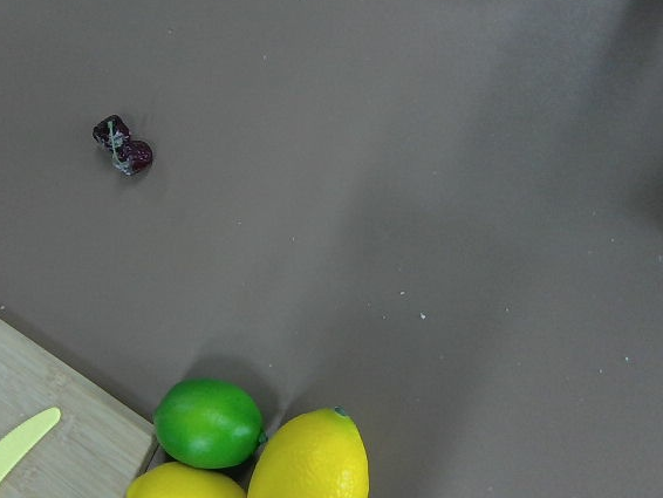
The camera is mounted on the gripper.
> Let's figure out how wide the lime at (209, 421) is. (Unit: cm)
In reality, the lime at (209, 421) is 6.6 centimetres wide.
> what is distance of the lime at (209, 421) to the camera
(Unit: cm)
The distance from the camera to the lime at (209, 421) is 32.7 centimetres.
